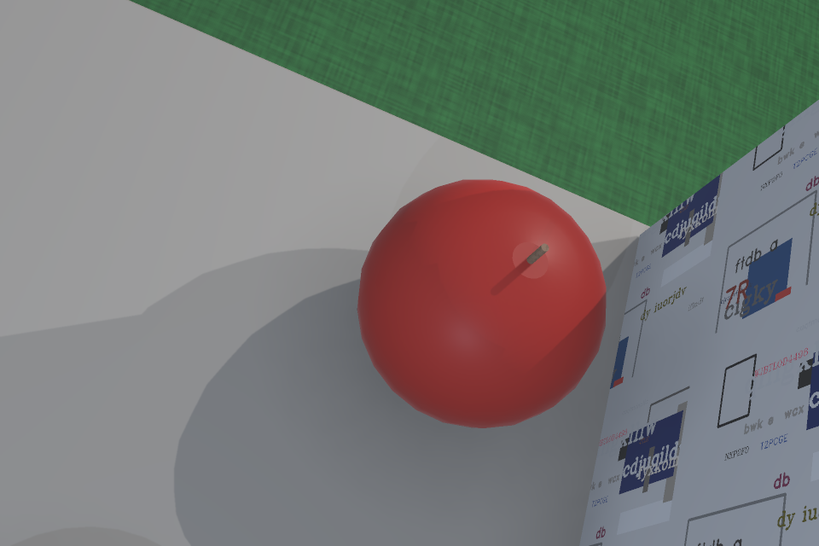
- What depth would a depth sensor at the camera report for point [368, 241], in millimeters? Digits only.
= 384
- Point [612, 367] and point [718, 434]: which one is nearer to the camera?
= point [718, 434]
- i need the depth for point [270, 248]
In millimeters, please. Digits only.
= 369
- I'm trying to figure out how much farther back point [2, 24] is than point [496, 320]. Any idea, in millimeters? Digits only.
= 62
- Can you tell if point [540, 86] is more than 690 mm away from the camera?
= Yes.
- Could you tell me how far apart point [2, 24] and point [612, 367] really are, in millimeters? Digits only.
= 262
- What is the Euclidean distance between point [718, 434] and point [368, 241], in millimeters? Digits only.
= 146
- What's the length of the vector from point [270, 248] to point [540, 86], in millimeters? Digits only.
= 952
